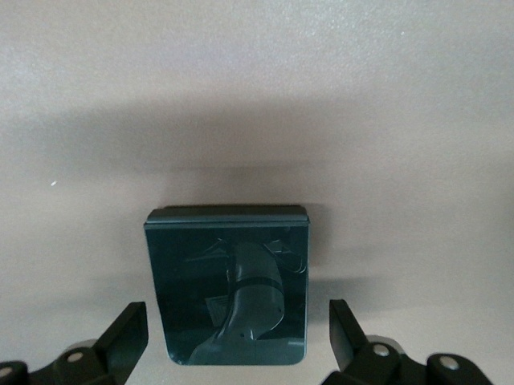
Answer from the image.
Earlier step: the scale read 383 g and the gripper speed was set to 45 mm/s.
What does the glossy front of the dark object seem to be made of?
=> Shiny plastic or glass.
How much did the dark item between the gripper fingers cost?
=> The photo doesn't show its price, so I can't tell.
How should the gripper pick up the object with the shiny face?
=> Close the fingers gently on its two sides so the glossy surface doesn't get scratched.
What's the lateral misalignment of the spot at column 226, row 265 relative to the jaws?
=> 0.4 centimetres left
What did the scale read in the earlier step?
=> The scale read 383 g.
